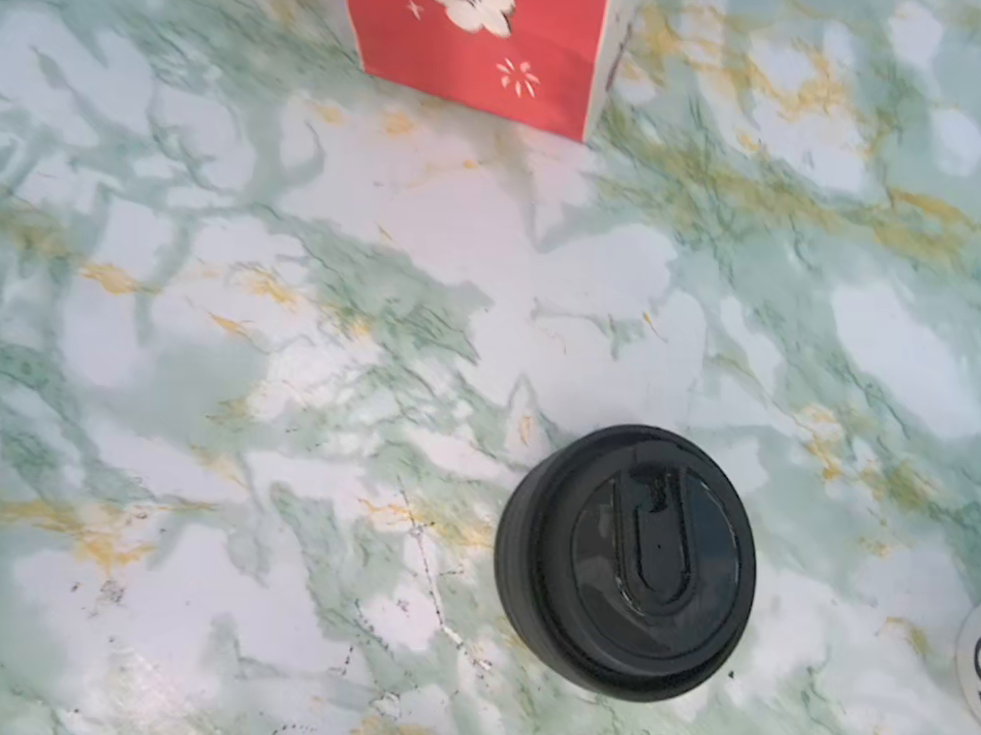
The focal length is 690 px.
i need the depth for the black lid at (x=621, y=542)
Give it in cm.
approximately 23.1 centimeters
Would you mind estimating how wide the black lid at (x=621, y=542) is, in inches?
approximately 3.4 inches
